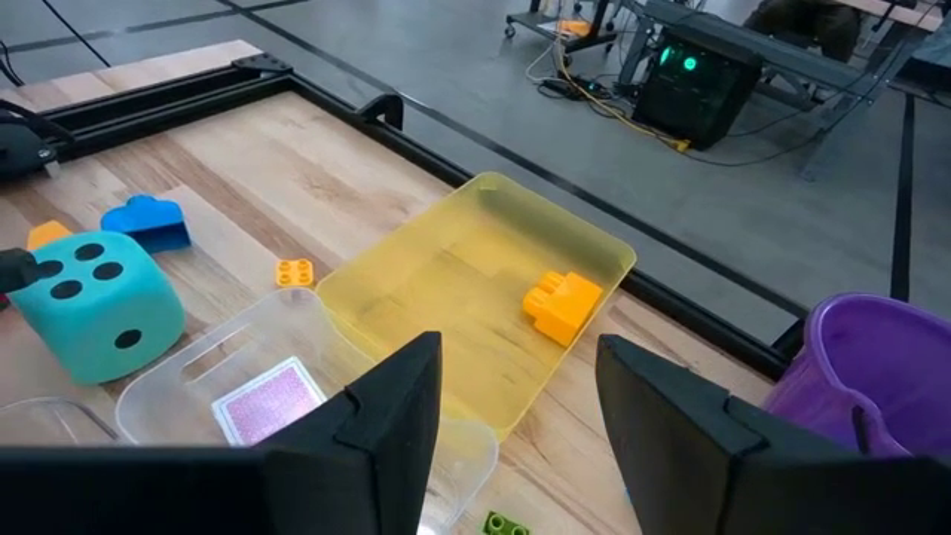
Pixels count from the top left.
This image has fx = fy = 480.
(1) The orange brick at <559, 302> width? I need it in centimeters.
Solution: 5.8 centimeters.
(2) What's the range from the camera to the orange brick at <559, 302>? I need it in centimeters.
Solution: 45.6 centimeters.
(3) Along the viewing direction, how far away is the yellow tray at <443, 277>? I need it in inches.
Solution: 19.5 inches.
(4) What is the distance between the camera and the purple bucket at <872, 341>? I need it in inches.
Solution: 15.4 inches.
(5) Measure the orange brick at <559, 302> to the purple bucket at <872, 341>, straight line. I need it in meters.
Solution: 0.256 meters.
